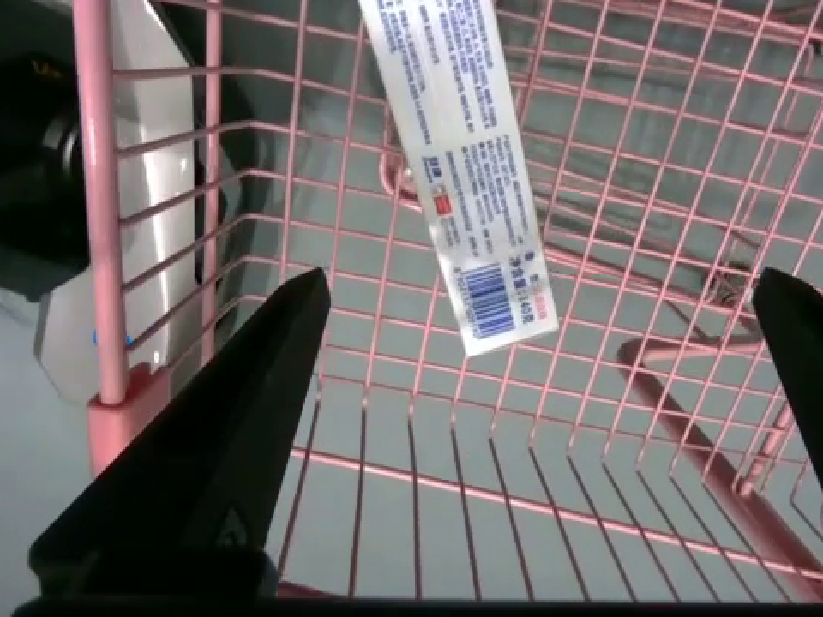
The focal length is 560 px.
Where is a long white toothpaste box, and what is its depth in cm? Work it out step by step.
Location: (460, 163)
Edges: (414, 179), (522, 148)
Apparent size = sqrt((522 - 414)**2 + (179 - 148)**2) = 112 px
True size ~ 4.3 cm
Depth = focal length * true size / apparent size = 560 * 4.3 / 112 = 21.5 cm
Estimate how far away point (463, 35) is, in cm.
18.7
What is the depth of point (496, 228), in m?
0.22
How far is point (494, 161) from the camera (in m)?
0.21
